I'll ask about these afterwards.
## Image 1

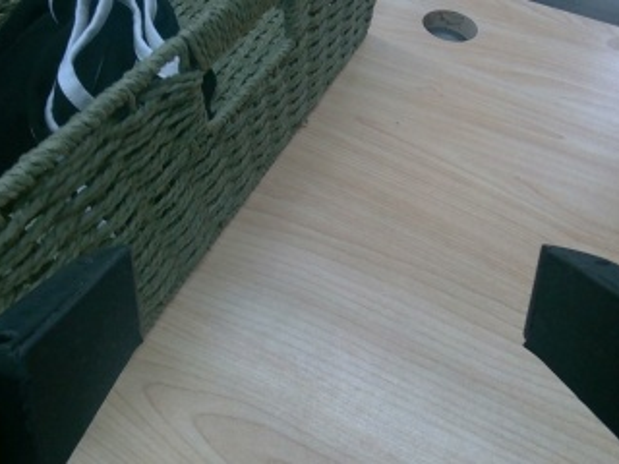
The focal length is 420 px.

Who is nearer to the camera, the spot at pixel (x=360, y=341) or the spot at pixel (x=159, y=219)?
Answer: The spot at pixel (x=159, y=219).
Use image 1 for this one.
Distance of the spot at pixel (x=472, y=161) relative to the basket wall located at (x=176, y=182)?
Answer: 20.6cm.
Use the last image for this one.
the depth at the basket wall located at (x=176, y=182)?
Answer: 18.2cm.
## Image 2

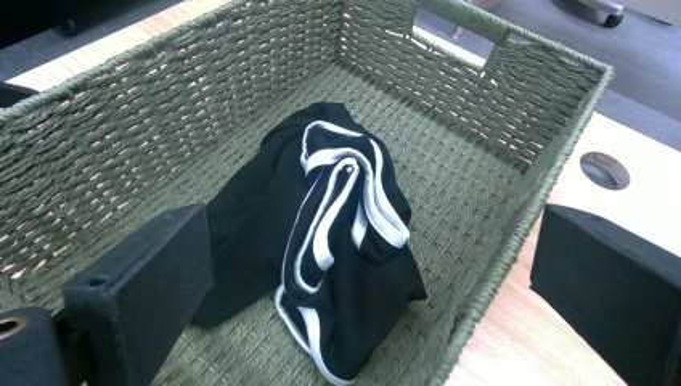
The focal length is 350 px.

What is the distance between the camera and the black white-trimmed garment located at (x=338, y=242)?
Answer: 22.9cm.
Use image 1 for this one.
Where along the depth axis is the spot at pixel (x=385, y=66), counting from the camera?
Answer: 34.3cm.
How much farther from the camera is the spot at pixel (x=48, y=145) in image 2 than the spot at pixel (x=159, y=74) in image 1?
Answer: 6.6cm.
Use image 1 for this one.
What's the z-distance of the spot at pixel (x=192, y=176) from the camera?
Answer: 19.3cm.
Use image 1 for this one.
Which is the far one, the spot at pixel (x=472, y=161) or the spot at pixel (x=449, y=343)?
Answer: The spot at pixel (x=472, y=161).
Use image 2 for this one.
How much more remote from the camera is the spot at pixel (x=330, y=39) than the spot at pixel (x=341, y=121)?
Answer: 10.2cm.
